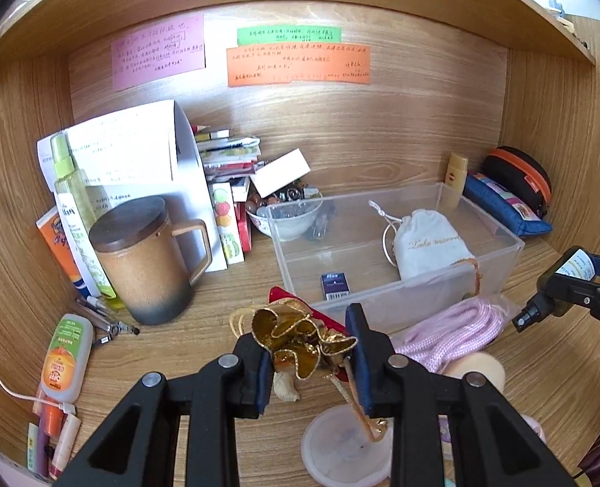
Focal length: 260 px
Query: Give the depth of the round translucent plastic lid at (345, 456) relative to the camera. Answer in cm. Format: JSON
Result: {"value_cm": 12.0}
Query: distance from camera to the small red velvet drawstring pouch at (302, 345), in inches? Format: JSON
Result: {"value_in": 3.4}
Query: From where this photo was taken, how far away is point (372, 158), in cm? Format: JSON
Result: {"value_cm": 40.7}
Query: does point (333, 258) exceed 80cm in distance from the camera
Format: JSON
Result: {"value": false}
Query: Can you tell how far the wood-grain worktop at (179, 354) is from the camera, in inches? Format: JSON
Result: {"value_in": 8.7}
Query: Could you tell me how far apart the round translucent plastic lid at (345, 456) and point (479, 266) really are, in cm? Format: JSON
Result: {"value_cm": 19.8}
